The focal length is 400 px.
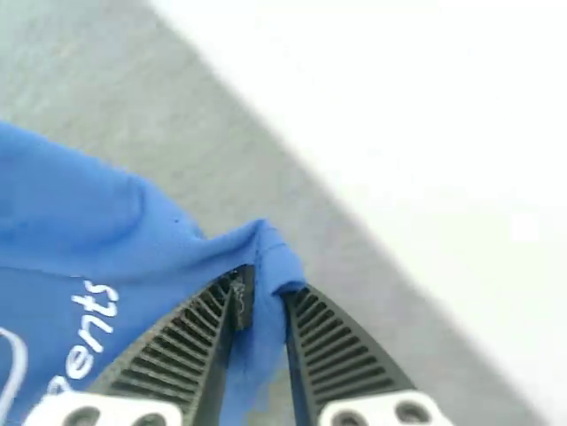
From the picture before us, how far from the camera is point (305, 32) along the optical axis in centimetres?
37.3

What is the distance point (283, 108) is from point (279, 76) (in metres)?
0.04

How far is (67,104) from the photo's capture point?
0.37m

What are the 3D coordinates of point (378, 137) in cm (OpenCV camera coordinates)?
(8.5, -7.5, 39.1)

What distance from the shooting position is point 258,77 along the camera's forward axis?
44.1cm

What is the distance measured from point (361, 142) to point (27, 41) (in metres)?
0.34

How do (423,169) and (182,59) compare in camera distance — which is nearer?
(423,169)

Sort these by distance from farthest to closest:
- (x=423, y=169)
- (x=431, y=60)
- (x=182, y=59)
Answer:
(x=182, y=59), (x=423, y=169), (x=431, y=60)

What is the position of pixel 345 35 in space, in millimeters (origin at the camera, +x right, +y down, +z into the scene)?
(47, -155, 350)

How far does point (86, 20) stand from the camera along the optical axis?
0.41m

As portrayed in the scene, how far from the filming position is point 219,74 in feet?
1.52

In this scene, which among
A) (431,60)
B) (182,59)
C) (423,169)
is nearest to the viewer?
(431,60)

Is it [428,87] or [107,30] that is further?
[107,30]

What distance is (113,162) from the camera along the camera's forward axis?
371 mm

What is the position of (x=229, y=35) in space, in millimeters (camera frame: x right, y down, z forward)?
(-67, -192, 431)

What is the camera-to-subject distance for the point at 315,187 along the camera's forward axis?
462mm

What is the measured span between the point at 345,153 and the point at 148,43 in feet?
0.81

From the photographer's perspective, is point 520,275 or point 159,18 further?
point 159,18

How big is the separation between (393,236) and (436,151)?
122 millimetres

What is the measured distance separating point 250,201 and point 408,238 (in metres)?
0.18

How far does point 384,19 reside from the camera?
0.32 meters

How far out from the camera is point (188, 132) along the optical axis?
1.370 feet

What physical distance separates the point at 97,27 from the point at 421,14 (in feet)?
1.06
